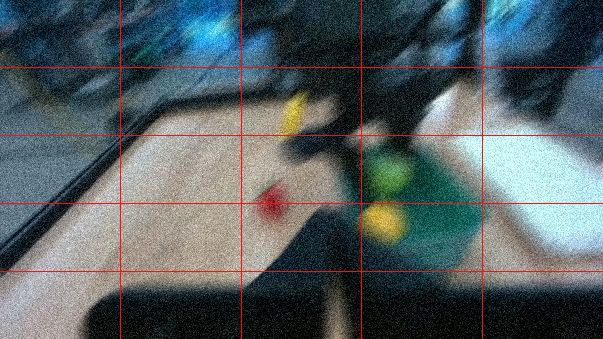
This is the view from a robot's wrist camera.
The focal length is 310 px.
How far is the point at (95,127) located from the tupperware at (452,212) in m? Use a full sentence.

The actual distance between the point at (95,127) and the tupperware at (452,212) is close to 3.60 meters.

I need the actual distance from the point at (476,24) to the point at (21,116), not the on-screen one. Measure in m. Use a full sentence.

The point at (476,24) and the point at (21,116) are 4.93 meters apart.

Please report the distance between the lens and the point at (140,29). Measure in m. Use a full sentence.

The distance from the camera to the point at (140,29) is 4.43 meters.

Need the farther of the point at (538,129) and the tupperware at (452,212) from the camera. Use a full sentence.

Between the point at (538,129) and the tupperware at (452,212), the greater distance from the camera belongs to the point at (538,129).

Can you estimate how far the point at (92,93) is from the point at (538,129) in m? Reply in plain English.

Straight-line distance, the point at (538,129) to the point at (92,93): 4.37 meters.

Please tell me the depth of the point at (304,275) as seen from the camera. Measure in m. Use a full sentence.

The photo places the point at (304,275) at a depth of 0.06 meters.

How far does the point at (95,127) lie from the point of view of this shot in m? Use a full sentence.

From the viewpoint of this photo, the point at (95,127) is 3.05 meters away.

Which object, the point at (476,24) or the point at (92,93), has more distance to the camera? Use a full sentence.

Of the point at (476,24) and the point at (92,93), the one farther from the camera is the point at (92,93).

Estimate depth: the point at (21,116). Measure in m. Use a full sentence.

From the lens, the point at (21,116) is about 3.72 meters away.

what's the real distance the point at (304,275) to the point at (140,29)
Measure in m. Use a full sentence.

The estimated distance from the point at (140,29) to the point at (304,275) is 5.42 meters.

